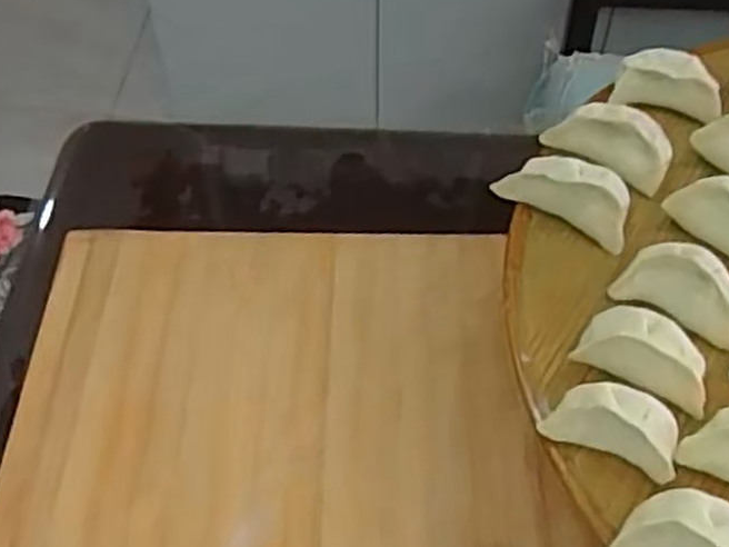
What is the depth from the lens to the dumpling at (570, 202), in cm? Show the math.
Edges: (490, 184), (621, 250)
Actual span across the view ≈ 8.5 cm
Span in the image = √((621 - 490)² + (250 - 184)²) = 147 px
Focal length ≈ 880 px
Depth = focal length · actual span / span in the image = 880 · 8.5 / 147 = 50.9 cm
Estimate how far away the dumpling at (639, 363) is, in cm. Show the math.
Edges: (569, 353), (703, 416)
Actual span across the view ≈ 7.4 cm
Span in the image = √((703 - 569)² + (416 - 353)²) = 148 px
Depth = focal length · actual span / span in the image = 880 · 7.4 / 148 = 44.0 cm
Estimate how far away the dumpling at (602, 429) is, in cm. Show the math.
Edges: (537, 422), (674, 478)
Actual span across the view ≈ 7.0 cm
Span in the image = √((674 - 537)² + (478 - 422)²) = 148 px
Depth = focal length · actual span / span in the image = 880 · 7.0 / 148 = 41.6 cm
